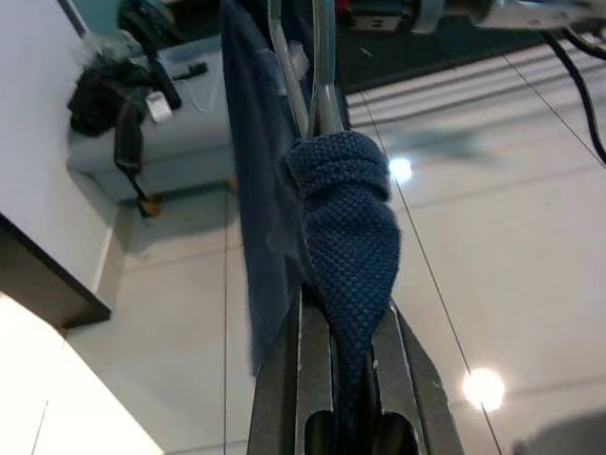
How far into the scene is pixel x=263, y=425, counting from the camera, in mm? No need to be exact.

65 mm.

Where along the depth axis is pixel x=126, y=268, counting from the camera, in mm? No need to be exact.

1226 mm.

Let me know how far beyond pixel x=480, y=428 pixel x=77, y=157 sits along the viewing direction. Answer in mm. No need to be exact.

261 mm.

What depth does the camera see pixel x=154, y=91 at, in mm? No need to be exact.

1177 mm.

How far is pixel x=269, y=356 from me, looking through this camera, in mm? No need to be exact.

75 mm.

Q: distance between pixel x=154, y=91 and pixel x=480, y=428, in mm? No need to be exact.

1139 mm.

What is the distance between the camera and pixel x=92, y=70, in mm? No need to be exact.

1079 mm.

